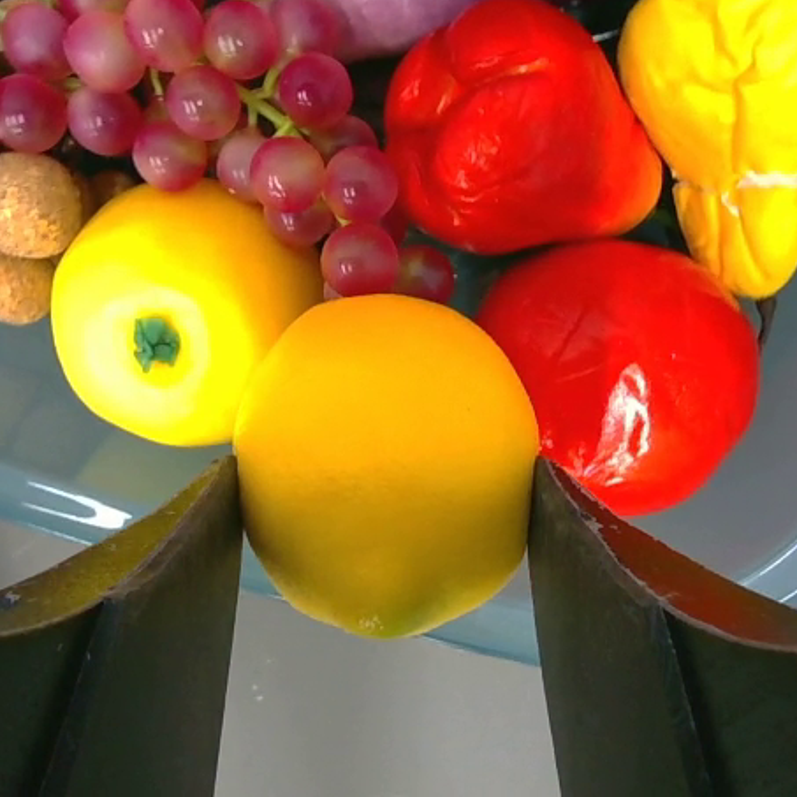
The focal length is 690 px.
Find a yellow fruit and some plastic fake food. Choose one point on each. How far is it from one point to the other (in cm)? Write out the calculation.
Yellow fruit: pixel (386, 440), depth ≈ 12.6 cm
Plastic fake food: pixel (519, 146), depth ≈ 16.1 cm
Offset across the image ≈ 7.2 cm
Depth offset = 16.1 - 12.6 = 3.5 cm
Distance = √(offset across the image² + depth offset²) = √(7.2² + 3.5²) = 8.0 cm
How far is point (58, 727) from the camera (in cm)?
6.4
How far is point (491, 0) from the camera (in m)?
0.165
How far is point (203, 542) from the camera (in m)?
0.110
